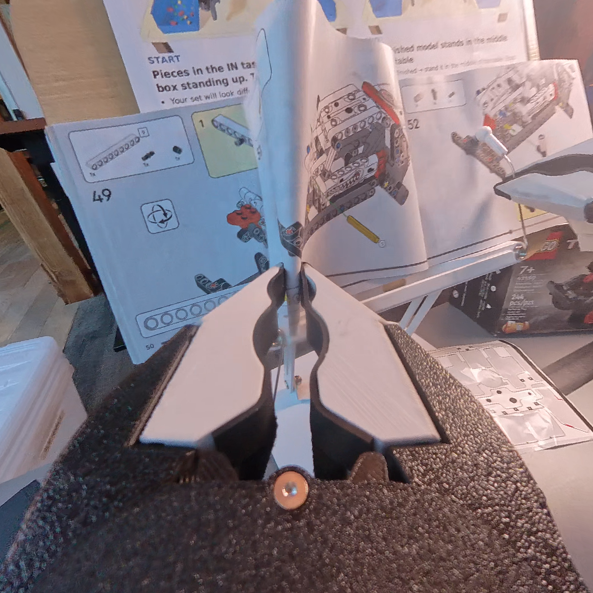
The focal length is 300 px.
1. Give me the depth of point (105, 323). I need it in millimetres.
1812
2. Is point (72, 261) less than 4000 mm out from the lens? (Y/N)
Y
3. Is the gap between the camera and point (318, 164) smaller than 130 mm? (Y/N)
N
